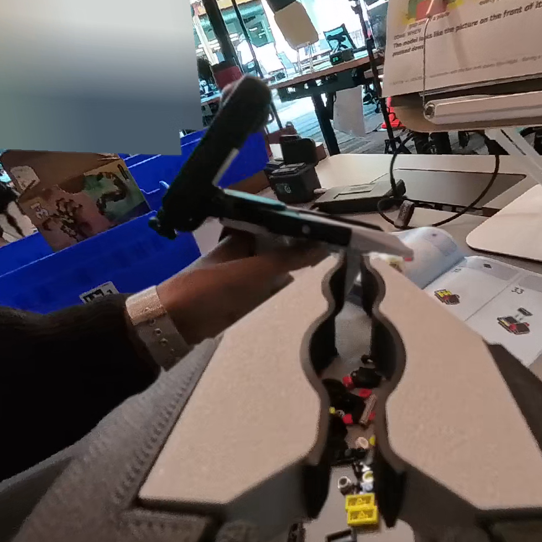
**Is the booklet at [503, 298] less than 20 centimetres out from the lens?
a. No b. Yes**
a

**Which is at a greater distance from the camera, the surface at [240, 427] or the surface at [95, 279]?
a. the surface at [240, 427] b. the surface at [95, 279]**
b

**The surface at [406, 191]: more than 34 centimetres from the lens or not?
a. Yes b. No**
a

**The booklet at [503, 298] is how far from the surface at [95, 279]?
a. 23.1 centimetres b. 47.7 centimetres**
b

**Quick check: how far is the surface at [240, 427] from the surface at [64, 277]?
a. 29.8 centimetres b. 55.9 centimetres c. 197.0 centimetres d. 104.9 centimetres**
b

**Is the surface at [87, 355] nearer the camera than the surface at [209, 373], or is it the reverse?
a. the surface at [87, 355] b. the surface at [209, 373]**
b

